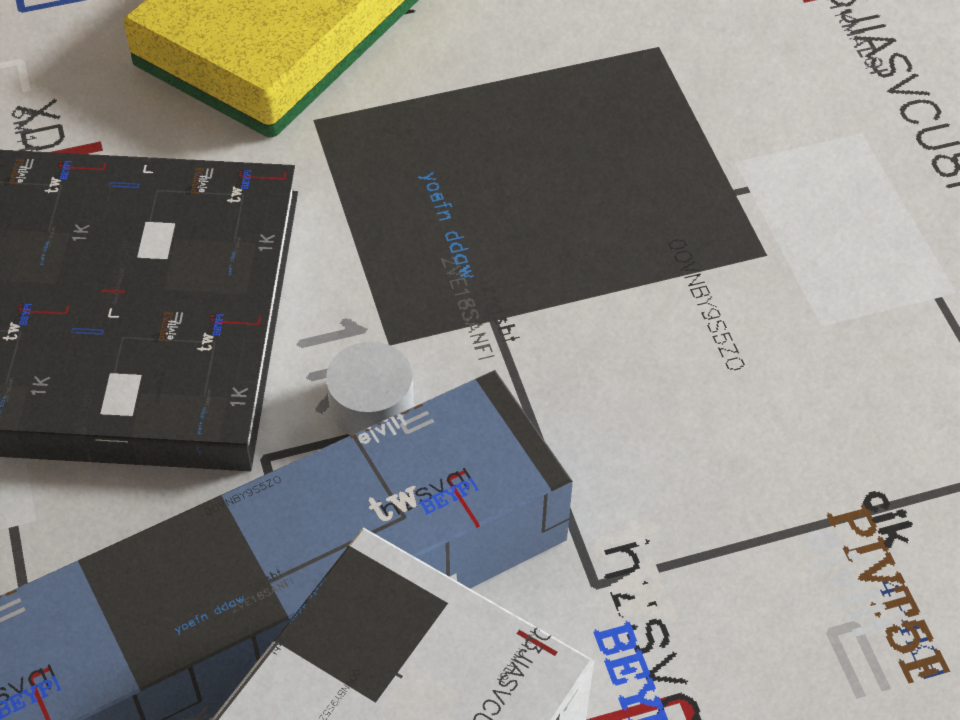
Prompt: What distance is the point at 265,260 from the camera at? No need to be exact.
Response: 580 millimeters

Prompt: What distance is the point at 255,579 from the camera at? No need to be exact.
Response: 483 millimeters

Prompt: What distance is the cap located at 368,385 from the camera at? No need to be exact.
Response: 548 millimeters

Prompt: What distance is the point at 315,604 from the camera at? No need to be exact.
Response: 436 millimeters

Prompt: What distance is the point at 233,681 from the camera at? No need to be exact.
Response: 487 millimeters

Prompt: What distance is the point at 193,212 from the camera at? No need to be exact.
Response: 592 millimeters

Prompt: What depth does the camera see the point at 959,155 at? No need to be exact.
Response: 631 millimeters

